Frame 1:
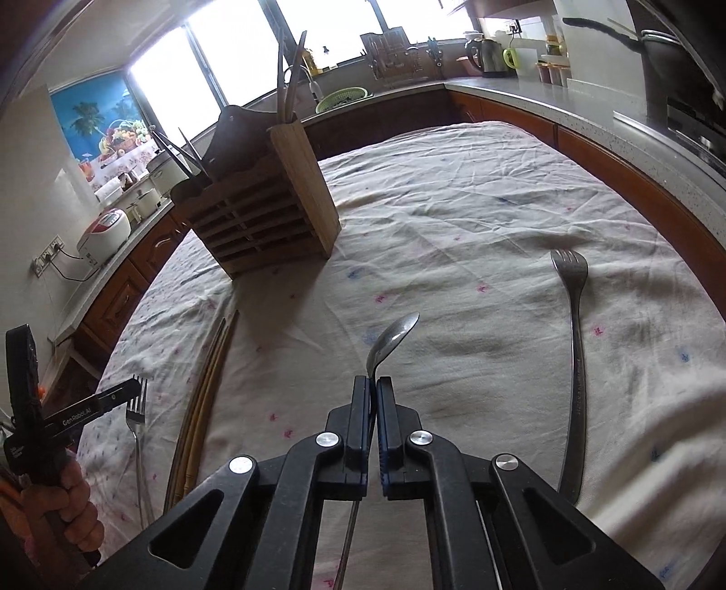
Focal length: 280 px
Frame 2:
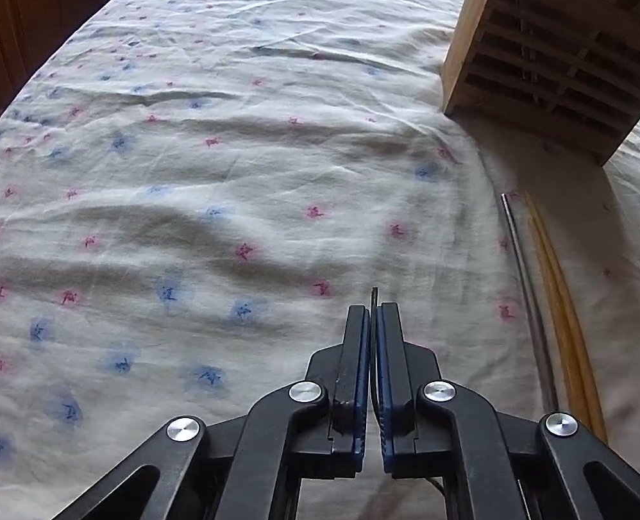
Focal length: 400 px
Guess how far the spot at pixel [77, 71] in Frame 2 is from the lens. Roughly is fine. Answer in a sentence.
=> The camera's distance to the spot at pixel [77, 71] in Frame 2 comes out to 22 centimeters.
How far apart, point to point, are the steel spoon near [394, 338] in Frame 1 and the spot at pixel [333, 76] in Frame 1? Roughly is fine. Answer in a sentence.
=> The steel spoon near [394, 338] in Frame 1 and the spot at pixel [333, 76] in Frame 1 are 191 centimeters apart.
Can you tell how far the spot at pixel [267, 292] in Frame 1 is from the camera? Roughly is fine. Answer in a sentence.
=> From the lens, the spot at pixel [267, 292] in Frame 1 is about 27 centimeters away.
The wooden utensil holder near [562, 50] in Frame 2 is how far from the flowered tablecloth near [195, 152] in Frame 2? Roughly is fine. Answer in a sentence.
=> A string stretched from the flowered tablecloth near [195, 152] in Frame 2 to the wooden utensil holder near [562, 50] in Frame 2 would measure 22 centimeters.
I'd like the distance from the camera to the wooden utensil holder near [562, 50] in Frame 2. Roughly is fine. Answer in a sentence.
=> The z-distance from the camera to the wooden utensil holder near [562, 50] in Frame 2 is 18 centimeters.
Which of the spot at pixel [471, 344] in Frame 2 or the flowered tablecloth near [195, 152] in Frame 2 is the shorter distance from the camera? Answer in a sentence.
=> Of the flowered tablecloth near [195, 152] in Frame 2 and the spot at pixel [471, 344] in Frame 2, the one nearer the lens is the spot at pixel [471, 344] in Frame 2.
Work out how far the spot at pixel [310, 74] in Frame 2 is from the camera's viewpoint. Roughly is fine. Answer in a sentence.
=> The depth of the spot at pixel [310, 74] in Frame 2 is 24 centimeters.
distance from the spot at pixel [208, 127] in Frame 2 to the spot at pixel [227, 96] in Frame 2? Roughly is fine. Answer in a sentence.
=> A string stretched from the spot at pixel [208, 127] in Frame 2 to the spot at pixel [227, 96] in Frame 2 would measure 3 centimeters.
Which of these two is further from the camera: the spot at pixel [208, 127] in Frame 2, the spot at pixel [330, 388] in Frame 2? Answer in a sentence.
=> Seen from the camera, of the spot at pixel [208, 127] in Frame 2 and the spot at pixel [330, 388] in Frame 2 the further one is the spot at pixel [208, 127] in Frame 2.
